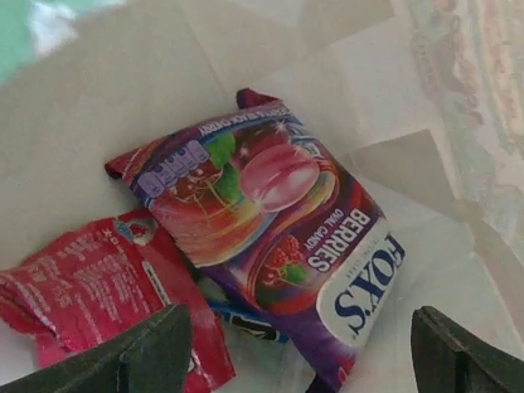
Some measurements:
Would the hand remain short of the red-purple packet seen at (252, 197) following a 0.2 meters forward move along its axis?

no

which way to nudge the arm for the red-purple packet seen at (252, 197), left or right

In this image, the red-purple packet seen at (252, 197) sits on the gripper's left.

